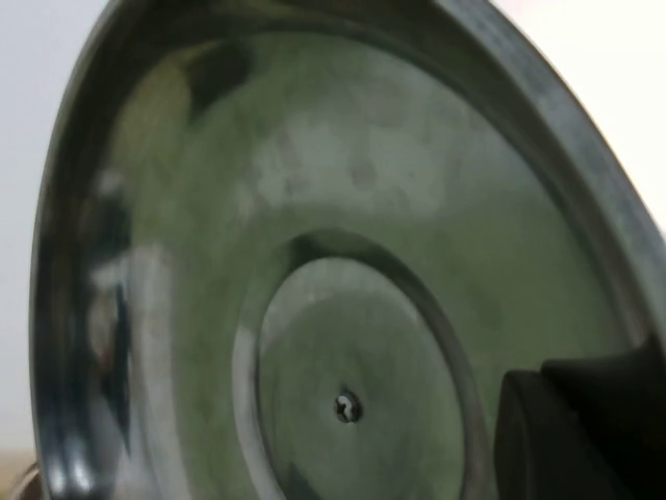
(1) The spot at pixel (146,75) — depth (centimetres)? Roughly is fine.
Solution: 19 centimetres
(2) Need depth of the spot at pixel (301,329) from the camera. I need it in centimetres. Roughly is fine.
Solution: 21 centimetres
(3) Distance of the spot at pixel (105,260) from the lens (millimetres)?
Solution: 231 millimetres
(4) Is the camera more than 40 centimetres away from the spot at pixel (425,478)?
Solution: no
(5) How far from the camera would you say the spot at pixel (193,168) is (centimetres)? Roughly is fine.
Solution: 21 centimetres
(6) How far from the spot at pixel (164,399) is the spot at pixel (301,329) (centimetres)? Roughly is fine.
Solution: 7 centimetres
